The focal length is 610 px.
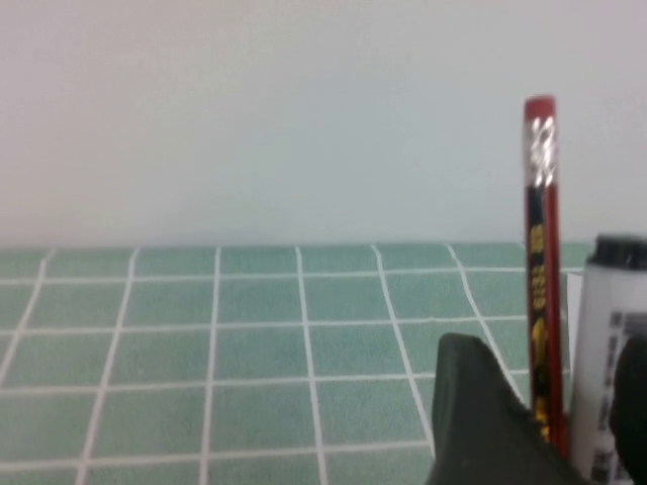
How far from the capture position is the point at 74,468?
0.259 metres

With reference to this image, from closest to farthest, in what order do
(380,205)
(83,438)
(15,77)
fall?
(83,438) < (15,77) < (380,205)

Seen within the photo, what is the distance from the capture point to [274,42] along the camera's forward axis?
12.90 inches

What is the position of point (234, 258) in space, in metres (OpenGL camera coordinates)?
(-0.053, -0.005, -0.392)

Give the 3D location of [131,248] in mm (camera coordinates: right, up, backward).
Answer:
(-119, 2, -395)

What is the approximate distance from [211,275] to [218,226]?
33mm

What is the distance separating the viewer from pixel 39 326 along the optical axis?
13.06 inches

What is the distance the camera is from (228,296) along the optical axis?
36.1 centimetres

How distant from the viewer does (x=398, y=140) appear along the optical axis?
14.41 inches

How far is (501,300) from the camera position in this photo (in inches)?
14.41

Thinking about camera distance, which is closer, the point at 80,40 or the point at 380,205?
the point at 80,40

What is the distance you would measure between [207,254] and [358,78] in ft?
0.477

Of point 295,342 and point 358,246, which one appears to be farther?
point 358,246

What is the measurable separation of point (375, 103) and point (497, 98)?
7.1 centimetres

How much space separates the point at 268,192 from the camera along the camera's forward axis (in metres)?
0.378

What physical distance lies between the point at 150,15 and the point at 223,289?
0.155 metres

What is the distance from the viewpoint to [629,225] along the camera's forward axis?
16.41 inches

